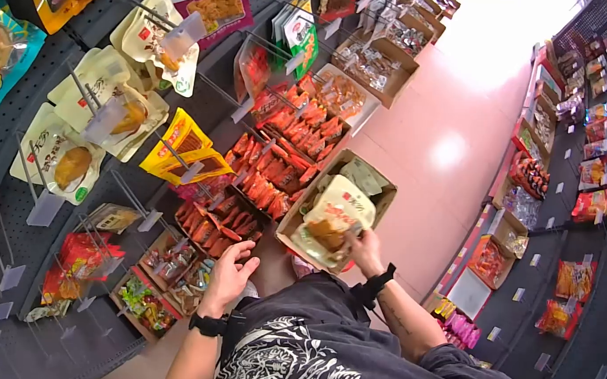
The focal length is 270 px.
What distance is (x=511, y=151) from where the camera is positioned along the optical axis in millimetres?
1385

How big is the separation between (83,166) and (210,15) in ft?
1.359

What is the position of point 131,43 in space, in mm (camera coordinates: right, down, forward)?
(-267, -228, 317)

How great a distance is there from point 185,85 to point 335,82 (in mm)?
1066

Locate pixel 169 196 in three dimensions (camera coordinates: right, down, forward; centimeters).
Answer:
(-58.4, 3.7, 109.0)

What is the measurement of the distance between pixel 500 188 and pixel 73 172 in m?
1.927

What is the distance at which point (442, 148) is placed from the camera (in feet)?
5.638

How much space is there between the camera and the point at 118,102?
366 mm

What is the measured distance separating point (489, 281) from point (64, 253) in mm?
1966

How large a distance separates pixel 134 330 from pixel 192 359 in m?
0.981

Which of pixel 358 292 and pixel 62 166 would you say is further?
pixel 358 292

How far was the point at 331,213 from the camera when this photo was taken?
0.652 meters

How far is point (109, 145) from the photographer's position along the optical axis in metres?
0.418

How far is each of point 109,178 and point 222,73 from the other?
0.456m

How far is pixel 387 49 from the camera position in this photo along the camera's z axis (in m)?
1.370

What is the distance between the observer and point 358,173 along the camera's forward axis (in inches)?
35.45

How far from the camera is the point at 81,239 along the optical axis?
563 mm

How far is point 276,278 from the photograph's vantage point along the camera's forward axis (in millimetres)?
1346

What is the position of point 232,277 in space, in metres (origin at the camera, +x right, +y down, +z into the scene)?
(-0.120, 0.155, 0.443)
